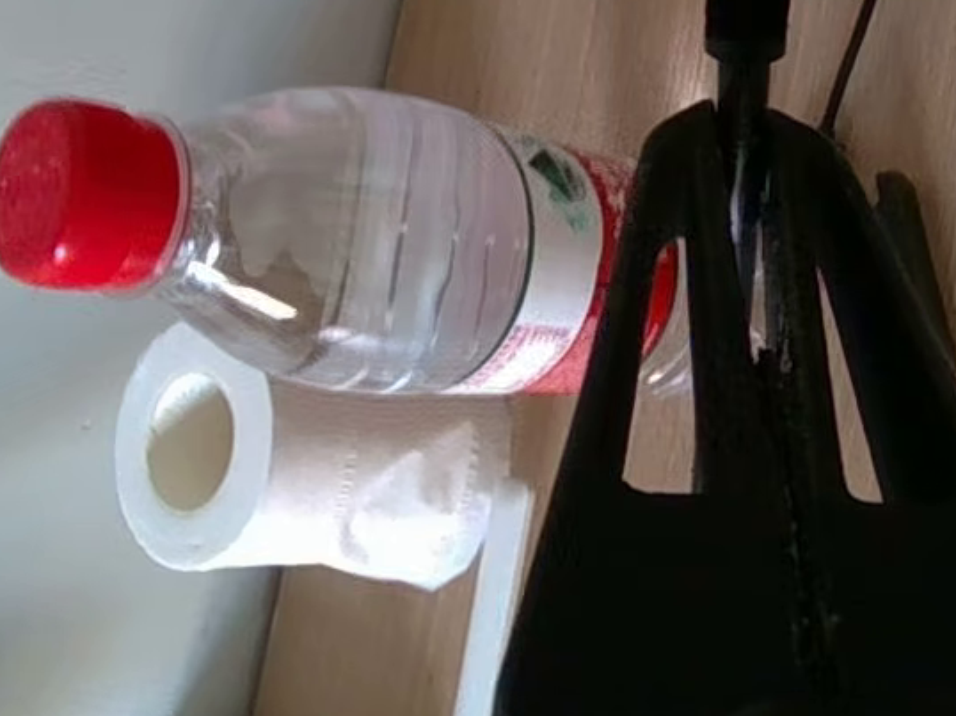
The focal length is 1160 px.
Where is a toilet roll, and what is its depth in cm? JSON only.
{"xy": [270, 473], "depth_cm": 33.0}
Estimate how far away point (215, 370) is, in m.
0.352
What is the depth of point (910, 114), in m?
0.345
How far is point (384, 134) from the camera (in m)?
0.252
